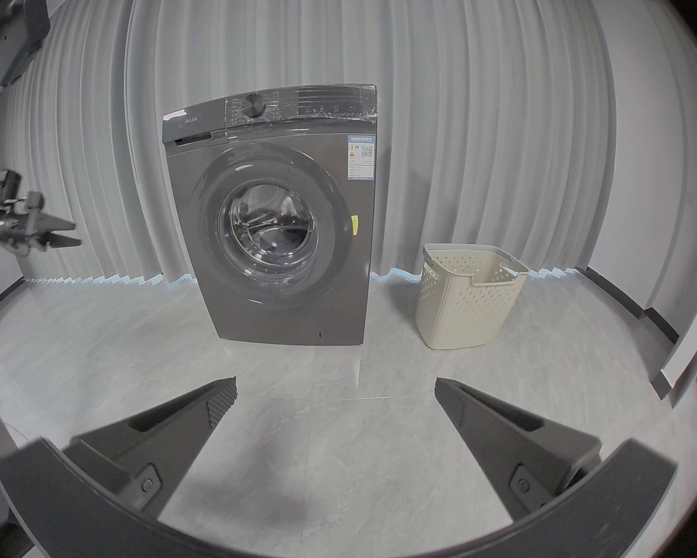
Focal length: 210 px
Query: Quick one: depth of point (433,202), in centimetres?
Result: Roughly 109.5 centimetres
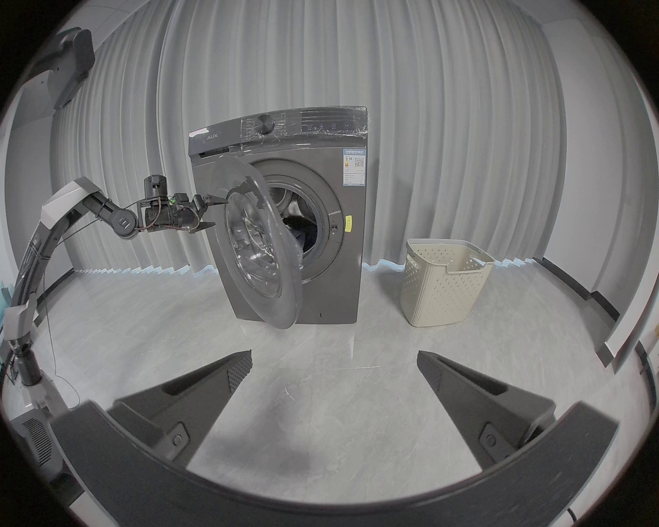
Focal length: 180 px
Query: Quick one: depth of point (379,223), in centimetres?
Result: Roughly 114.4 centimetres
